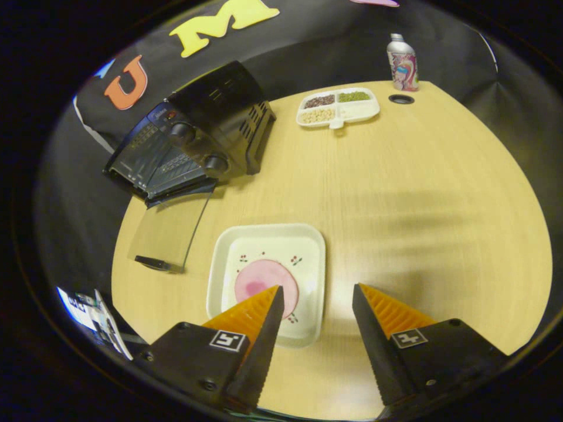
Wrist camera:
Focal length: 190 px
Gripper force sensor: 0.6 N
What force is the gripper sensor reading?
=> The gripper force sensor reads 0.6 N.
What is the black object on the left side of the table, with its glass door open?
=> It is a toaster oven.
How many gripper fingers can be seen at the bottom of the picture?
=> Two fingers.
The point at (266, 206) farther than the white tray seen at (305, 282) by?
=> about 81 millimetres
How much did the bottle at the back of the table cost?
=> Can't tell from the photo.
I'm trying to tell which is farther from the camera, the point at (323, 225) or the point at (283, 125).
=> the point at (283, 125)
